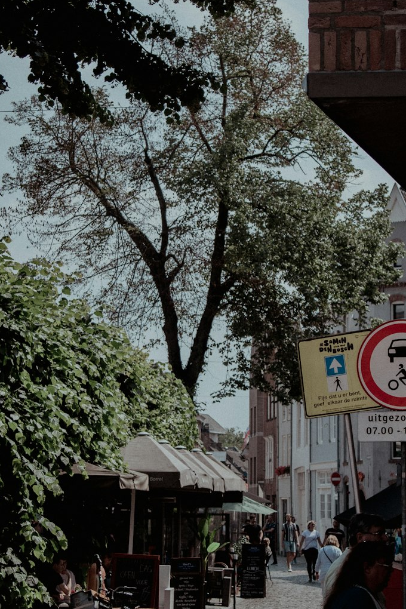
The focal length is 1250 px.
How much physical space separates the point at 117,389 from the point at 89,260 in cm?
972

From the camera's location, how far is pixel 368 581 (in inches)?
253

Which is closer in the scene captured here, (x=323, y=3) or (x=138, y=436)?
(x=323, y=3)

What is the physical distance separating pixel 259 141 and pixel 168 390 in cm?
646

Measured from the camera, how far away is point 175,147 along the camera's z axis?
99.3 feet

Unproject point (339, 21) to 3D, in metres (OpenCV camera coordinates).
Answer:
(0.77, -1.60, 7.06)

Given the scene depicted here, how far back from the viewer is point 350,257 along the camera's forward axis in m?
29.8

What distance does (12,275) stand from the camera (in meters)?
17.4

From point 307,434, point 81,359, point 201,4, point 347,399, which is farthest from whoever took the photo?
point 307,434

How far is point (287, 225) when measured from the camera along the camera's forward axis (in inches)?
1137

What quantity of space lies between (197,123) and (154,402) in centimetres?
694

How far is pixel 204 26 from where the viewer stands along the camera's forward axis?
30505mm

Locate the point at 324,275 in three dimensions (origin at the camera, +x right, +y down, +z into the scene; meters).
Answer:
(2.83, -0.67, 29.07)

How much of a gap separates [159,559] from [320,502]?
43427mm

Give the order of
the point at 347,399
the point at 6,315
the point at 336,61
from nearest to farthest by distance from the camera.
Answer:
1. the point at 336,61
2. the point at 347,399
3. the point at 6,315

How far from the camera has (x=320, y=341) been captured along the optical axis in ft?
30.2

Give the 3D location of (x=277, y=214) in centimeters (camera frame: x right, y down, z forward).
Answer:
(173, -211, 2907)

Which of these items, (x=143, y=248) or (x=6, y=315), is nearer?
(x=6, y=315)

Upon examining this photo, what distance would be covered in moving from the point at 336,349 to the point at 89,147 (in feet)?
73.1

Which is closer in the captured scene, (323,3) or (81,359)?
(323,3)

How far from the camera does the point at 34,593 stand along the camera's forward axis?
1643cm

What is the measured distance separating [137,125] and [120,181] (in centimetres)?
145

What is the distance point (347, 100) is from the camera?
266 inches
